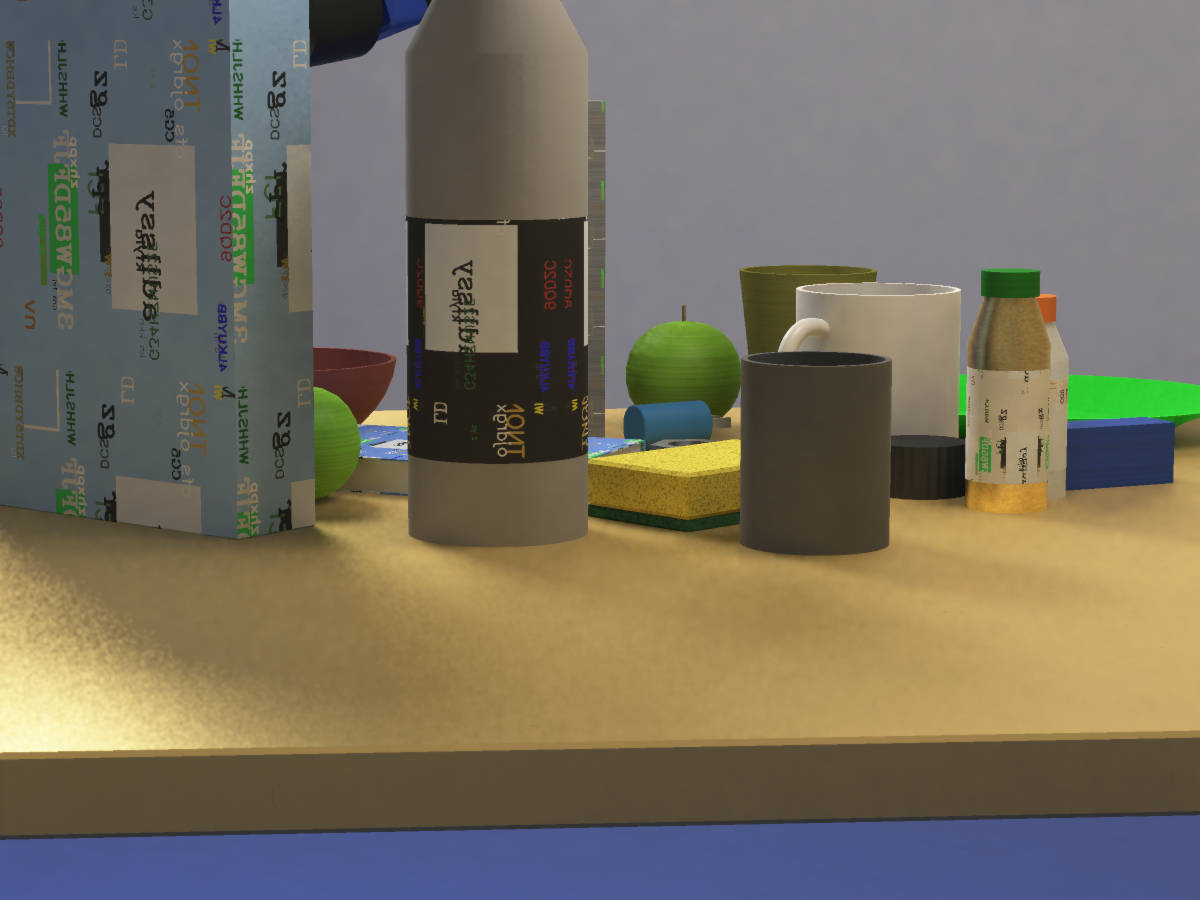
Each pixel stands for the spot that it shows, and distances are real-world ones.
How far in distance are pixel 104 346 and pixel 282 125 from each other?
0.15 metres

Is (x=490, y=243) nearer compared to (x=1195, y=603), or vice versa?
(x=1195, y=603)

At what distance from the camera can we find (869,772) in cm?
96.8

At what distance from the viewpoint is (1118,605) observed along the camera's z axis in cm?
120.3

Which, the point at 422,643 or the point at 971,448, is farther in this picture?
the point at 971,448

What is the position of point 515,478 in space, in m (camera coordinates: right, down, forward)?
(-0.040, 0.014, 1.342)

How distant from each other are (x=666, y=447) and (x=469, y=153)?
0.28 m

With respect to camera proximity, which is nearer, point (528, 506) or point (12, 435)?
point (528, 506)

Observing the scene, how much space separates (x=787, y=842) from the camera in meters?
3.15

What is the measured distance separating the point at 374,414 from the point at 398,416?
0.02 meters

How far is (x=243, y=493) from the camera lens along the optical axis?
4.475 feet

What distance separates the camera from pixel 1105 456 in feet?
5.03

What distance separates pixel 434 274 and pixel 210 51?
0.491 ft

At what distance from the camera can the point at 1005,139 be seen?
13.187 ft

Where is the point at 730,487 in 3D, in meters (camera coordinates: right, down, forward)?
(0.065, 0.019, 1.405)

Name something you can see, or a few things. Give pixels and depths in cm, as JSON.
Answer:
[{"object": "plug", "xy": [671, 421], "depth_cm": 167.8}, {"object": "block", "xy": [1119, 453], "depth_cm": 153.7}]

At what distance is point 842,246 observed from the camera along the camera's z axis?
412.2 centimetres

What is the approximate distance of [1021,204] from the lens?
4023mm
